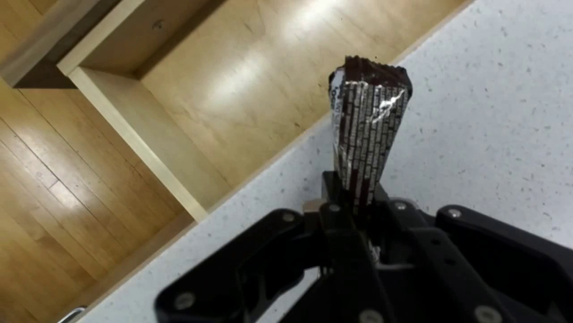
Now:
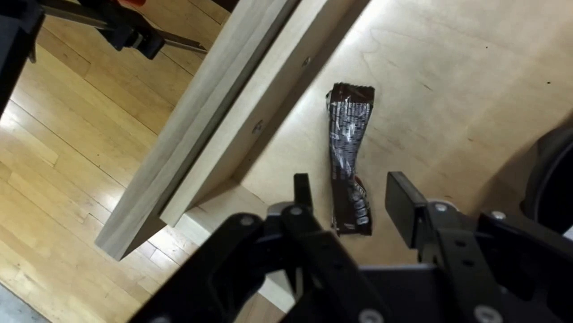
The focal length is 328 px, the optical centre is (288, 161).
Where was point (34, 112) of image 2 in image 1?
out of view
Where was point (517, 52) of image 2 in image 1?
[366, 21]
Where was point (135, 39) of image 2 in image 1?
out of view
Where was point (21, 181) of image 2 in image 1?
out of view
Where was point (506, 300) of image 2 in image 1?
on the gripper
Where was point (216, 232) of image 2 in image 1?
on the gripper
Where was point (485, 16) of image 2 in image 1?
out of view
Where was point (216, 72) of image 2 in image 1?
out of view
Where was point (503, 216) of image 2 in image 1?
on the gripper
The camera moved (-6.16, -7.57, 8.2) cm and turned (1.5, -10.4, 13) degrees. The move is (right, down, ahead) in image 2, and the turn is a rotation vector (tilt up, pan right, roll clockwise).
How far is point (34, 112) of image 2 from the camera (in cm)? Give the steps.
Match in image 1: out of view, so can't triangulate
Depth ~ 112.3 cm
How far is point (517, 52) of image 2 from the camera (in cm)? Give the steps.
Match in image 1: (366, 21)
Lens distortion: small
With the camera's turn undone = (366, 21) rotated by (-1.5, 10.4, -13) degrees = (396, 3)
Shift in x = 396 - 517 = -121 px
Pixels from centre = 396 - 288 = 108 px
Depth = (focal length * move right - pixels from centre * move ahead) / shift = (328 * (-6.16) - 108 * 8.2) / (-121) = (-2020.48 - 885.6) / (-121) = -2906.08 / (-121) = 24.0 cm
